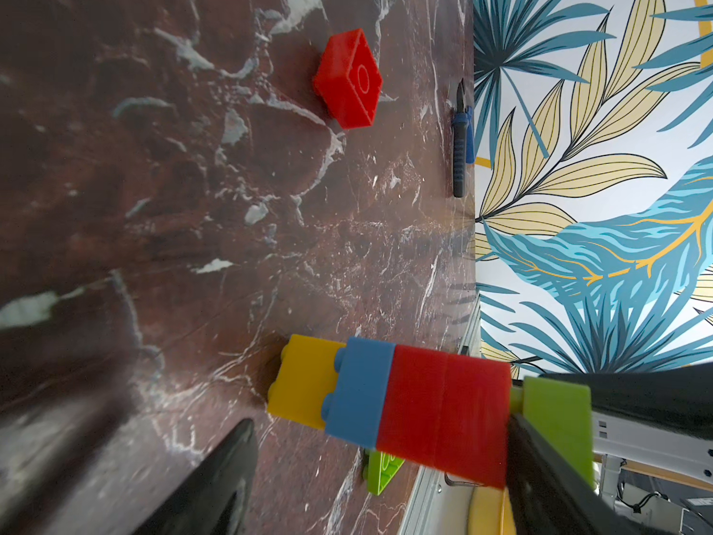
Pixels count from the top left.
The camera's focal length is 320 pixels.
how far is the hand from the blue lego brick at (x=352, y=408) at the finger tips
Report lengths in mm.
approx. 16 mm
